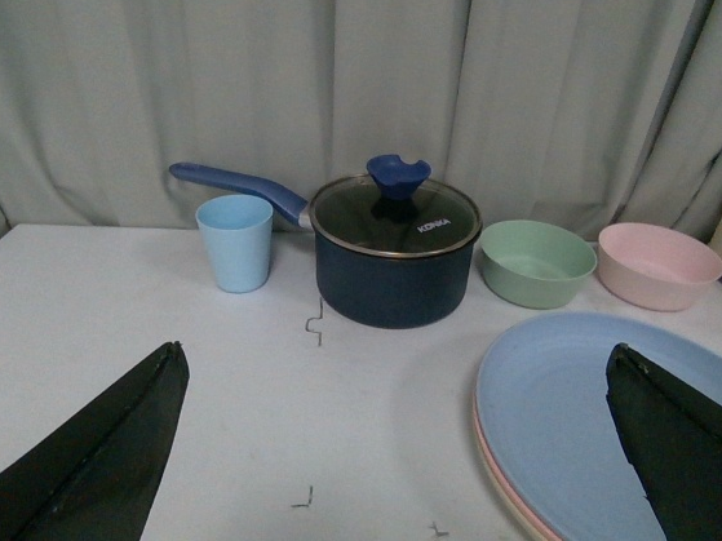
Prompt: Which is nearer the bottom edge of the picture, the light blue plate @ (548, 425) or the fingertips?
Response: The light blue plate @ (548, 425)

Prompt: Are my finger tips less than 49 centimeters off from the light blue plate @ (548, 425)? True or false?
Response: True

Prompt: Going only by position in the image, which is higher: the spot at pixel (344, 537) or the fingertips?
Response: The fingertips

